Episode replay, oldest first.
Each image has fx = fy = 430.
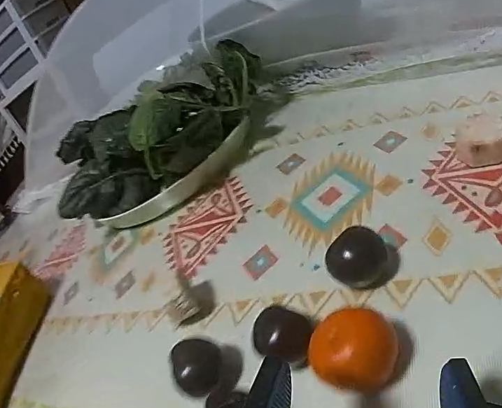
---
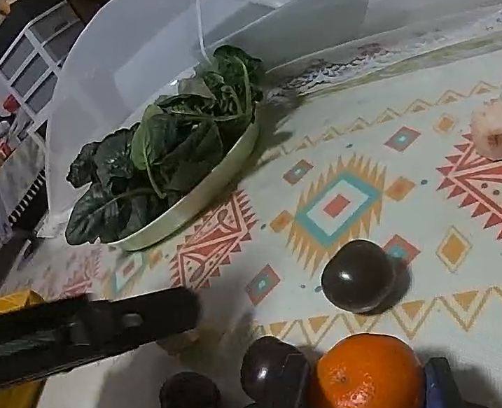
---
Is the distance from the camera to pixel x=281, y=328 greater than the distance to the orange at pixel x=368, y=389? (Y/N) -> Y
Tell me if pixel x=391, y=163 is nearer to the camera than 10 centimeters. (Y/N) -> N
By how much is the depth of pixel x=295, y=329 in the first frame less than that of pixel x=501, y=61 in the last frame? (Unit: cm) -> 6.9
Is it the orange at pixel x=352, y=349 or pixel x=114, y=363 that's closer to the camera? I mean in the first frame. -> orange at pixel x=352, y=349
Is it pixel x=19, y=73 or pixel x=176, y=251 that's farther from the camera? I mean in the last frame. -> pixel x=19, y=73
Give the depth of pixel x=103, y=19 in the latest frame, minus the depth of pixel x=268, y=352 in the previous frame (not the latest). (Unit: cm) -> 34.7
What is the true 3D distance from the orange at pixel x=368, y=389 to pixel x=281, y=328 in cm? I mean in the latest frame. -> 8.9
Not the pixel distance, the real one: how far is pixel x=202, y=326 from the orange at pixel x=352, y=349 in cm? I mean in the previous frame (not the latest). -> 10.6
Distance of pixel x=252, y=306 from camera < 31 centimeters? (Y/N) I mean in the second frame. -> Y
